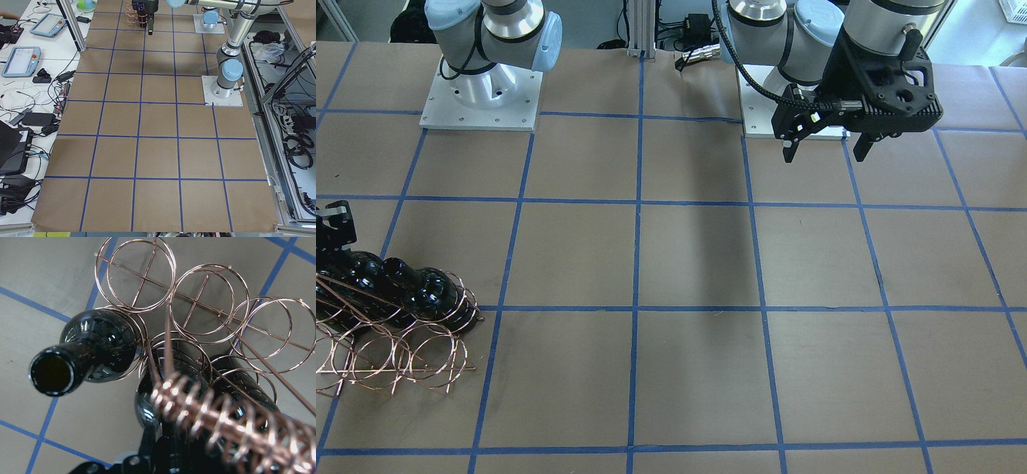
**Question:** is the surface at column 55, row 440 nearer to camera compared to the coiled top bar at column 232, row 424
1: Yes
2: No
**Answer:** 2

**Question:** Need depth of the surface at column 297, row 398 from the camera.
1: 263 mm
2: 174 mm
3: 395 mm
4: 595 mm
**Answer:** 3

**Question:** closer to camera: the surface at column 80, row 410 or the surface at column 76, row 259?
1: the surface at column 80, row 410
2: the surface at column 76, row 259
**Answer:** 2

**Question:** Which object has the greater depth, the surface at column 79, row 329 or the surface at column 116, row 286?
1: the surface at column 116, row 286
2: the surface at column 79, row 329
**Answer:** 1

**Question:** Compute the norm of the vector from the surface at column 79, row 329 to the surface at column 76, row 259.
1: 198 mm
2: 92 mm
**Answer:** 1

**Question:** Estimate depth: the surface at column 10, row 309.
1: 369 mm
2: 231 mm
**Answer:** 1

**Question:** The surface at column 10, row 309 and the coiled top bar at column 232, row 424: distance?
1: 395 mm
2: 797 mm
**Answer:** 1

